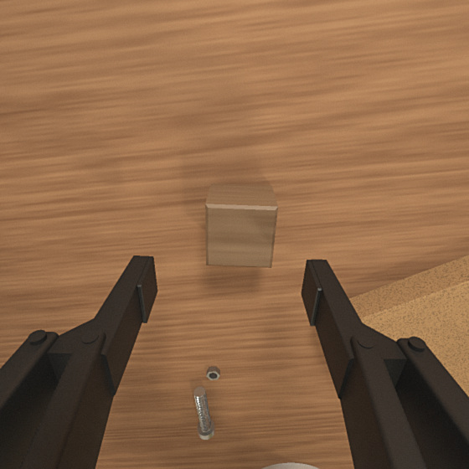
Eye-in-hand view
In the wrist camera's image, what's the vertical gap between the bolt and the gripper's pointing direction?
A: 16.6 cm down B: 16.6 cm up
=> A
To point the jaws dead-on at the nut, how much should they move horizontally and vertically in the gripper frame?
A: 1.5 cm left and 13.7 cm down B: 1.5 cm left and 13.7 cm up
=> A
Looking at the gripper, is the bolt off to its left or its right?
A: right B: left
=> B
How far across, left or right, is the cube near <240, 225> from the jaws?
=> 0.5 cm right
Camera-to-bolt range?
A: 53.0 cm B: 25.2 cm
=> B
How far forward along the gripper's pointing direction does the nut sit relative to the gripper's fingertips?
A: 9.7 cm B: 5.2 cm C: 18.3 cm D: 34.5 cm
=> B
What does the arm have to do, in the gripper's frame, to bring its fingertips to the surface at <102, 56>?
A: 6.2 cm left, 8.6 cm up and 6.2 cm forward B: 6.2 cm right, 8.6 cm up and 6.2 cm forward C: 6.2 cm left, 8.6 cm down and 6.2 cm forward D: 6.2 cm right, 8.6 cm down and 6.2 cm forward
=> A
